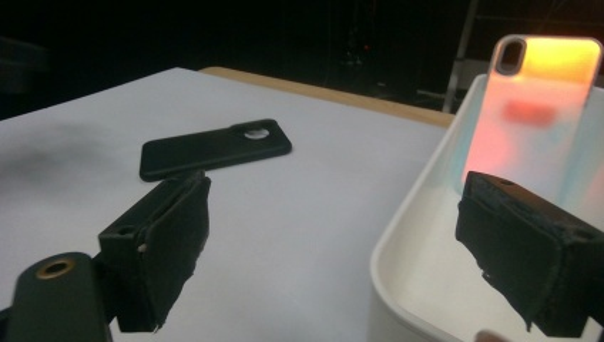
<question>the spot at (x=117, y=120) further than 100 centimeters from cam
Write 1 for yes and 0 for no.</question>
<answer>0</answer>
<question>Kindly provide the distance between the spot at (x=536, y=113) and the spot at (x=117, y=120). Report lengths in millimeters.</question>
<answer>496 millimeters.</answer>
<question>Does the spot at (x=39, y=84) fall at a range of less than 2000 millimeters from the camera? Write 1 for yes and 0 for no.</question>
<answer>1</answer>
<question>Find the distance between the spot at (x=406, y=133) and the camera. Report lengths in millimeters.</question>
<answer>391 millimeters.</answer>
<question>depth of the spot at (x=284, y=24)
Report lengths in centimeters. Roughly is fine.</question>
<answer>146 centimeters.</answer>
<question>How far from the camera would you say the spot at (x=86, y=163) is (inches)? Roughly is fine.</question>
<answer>14 inches.</answer>
